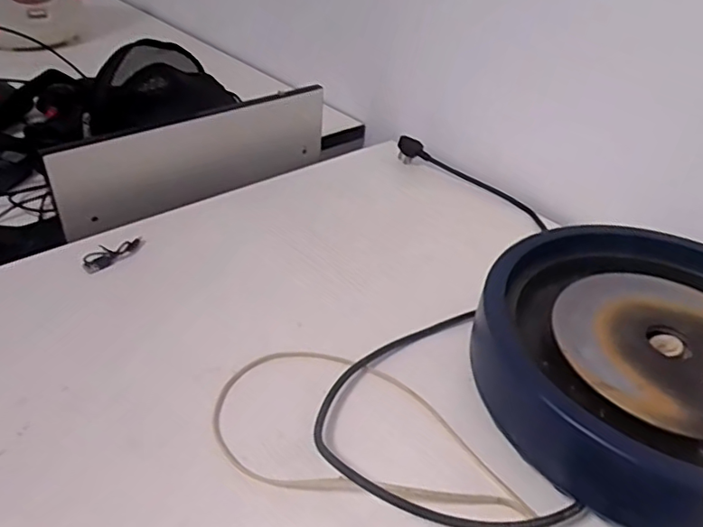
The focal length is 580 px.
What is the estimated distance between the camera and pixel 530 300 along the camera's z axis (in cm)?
51.8

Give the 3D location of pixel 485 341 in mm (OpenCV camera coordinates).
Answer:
(107, 63, 463)

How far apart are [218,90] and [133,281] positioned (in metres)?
0.374

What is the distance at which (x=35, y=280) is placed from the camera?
0.568 m

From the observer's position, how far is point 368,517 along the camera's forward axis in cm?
40.5

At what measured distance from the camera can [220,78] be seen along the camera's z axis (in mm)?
920

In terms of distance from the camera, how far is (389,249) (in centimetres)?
65.6

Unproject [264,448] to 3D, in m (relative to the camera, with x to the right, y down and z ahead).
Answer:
(-0.066, 0.140, 0.437)

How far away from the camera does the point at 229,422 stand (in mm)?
462

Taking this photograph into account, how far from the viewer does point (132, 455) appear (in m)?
0.437

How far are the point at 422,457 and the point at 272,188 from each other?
1.352 feet

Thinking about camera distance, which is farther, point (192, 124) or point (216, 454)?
point (192, 124)

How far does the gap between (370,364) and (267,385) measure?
0.093 metres

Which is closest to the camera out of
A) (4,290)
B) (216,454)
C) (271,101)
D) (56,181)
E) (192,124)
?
(216,454)

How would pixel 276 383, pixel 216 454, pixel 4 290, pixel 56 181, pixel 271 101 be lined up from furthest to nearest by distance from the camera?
pixel 271 101 > pixel 56 181 > pixel 4 290 > pixel 276 383 > pixel 216 454

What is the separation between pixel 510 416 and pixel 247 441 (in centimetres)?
20.1

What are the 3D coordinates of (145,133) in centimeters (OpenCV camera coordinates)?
(-24.5, -15.5, 68.6)

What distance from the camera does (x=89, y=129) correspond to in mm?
740

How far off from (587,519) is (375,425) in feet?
0.549

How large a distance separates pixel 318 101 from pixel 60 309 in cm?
45.8

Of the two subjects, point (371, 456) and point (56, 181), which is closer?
point (371, 456)

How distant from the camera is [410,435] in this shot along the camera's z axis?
0.468 m

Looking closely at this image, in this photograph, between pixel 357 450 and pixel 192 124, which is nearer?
pixel 357 450
